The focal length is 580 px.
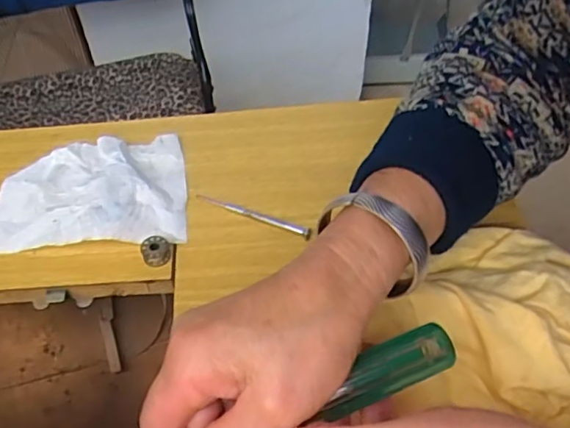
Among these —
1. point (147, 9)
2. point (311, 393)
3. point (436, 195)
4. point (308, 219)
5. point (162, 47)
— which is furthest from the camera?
point (162, 47)

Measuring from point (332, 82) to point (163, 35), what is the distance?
43.0 centimetres

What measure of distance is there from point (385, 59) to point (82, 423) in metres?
1.228

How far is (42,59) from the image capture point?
4.752ft

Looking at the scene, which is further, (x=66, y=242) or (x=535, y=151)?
(x=66, y=242)

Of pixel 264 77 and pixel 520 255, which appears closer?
pixel 520 255

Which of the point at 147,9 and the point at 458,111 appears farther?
the point at 147,9

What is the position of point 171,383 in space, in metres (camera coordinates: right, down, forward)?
(-0.049, 0.073, 0.249)

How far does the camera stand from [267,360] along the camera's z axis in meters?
0.243

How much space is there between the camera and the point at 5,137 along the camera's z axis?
509mm

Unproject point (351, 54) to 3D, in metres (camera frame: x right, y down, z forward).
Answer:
(0.161, -0.390, 1.429)

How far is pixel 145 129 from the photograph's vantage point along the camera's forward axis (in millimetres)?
512

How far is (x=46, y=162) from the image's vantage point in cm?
48.3

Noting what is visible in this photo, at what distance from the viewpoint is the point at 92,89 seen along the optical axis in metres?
1.042

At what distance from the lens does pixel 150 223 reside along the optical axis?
0.438 m

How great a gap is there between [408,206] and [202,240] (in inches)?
7.44

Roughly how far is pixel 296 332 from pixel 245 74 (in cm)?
112.1

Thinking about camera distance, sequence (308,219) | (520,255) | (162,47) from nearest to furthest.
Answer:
(520,255)
(308,219)
(162,47)

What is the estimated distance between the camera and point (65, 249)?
427mm

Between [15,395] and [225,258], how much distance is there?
290 millimetres

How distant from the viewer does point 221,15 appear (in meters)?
1.195

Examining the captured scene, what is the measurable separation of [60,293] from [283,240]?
0.552ft

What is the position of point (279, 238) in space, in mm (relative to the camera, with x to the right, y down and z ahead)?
(-4, 18, 433)
